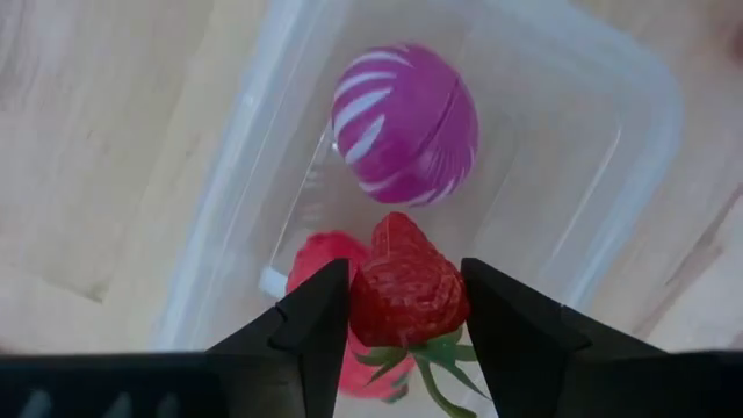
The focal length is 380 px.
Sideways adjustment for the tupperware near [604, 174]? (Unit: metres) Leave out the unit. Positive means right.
0.09
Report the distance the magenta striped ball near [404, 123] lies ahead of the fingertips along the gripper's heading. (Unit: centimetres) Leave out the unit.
2
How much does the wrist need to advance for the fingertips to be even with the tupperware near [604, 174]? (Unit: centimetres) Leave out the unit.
6
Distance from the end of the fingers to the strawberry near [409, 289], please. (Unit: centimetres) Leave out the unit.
2
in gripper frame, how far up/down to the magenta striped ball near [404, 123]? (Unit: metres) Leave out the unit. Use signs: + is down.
-0.04
